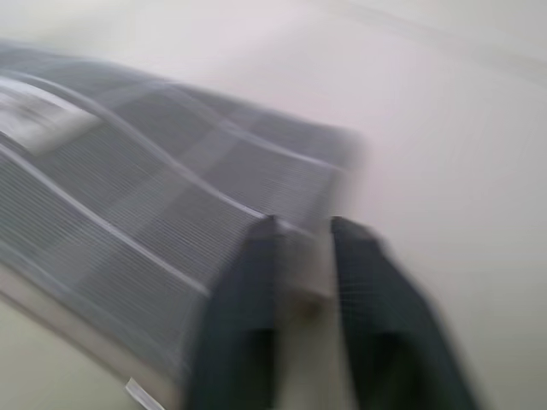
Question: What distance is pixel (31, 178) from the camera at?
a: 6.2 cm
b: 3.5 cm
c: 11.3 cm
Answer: c

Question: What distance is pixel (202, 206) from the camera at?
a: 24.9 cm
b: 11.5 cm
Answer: b

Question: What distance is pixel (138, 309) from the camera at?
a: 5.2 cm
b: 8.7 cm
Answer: b

